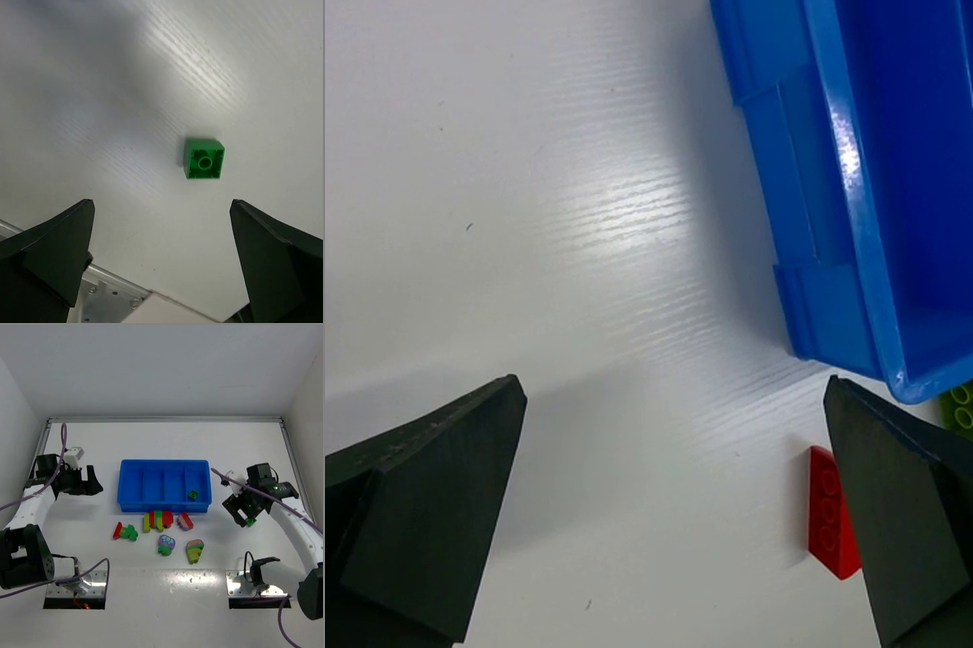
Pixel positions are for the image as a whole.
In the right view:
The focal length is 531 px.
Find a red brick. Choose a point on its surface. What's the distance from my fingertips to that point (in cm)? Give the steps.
Where the fingertips would meet: at (671, 390), depth ≈ 14.9 cm
Red brick: at (831, 511), depth ≈ 27.9 cm
Ahead = object depth - fingertip depth = 27.9 - 14.9 = 13.0 cm
Right of the fingertips ≈ 7.9 cm
Down from the fingertips ≈ 8.0 cm
Distance = √(ahead² + right² + down²) = √(13.0² + 7.9² + 8.0²) = 17.2 cm
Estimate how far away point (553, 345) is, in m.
0.238
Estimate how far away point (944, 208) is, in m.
0.265
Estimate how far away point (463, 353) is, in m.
0.225
